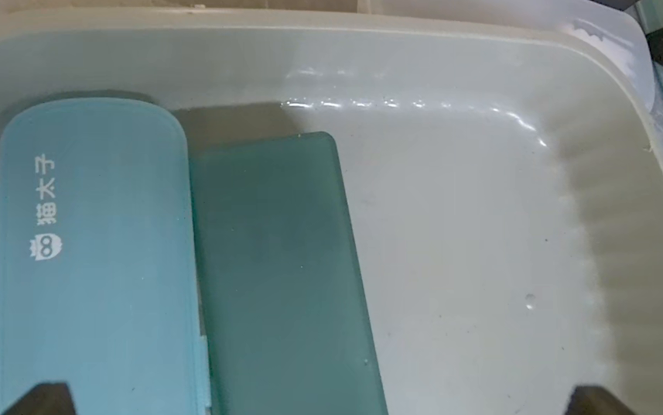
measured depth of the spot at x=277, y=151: 0.23 m
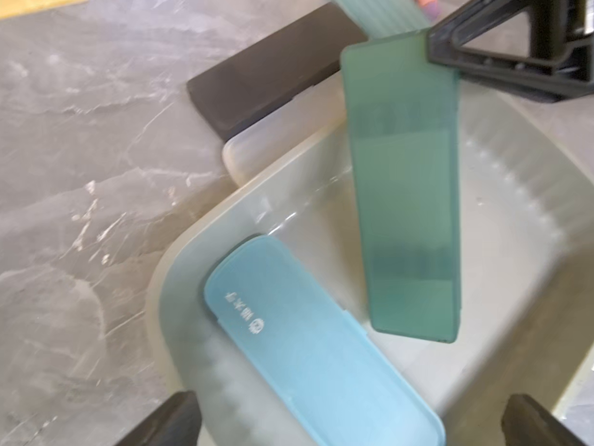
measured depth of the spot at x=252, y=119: 0.33 m
